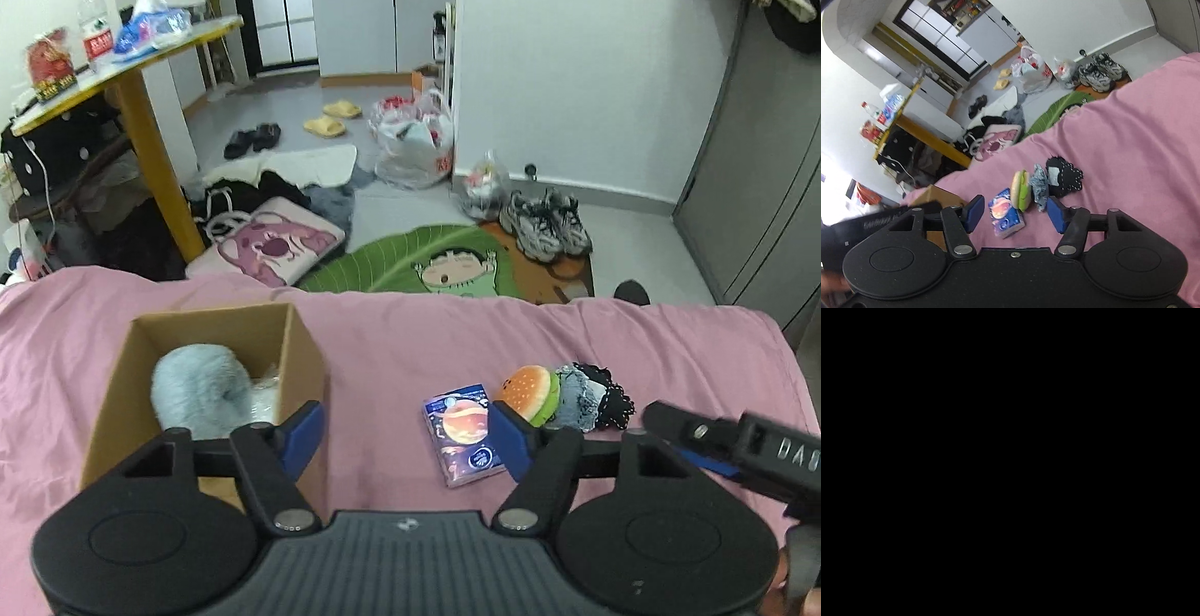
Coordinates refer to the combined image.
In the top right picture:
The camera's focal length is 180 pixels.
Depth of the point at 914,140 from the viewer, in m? 1.294 m
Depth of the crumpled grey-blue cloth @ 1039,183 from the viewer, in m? 0.223 m
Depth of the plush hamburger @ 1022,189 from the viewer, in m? 0.235 m
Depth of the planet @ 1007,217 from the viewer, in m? 0.254 m
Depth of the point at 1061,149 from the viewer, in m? 0.255 m
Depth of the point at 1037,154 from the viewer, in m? 0.293 m
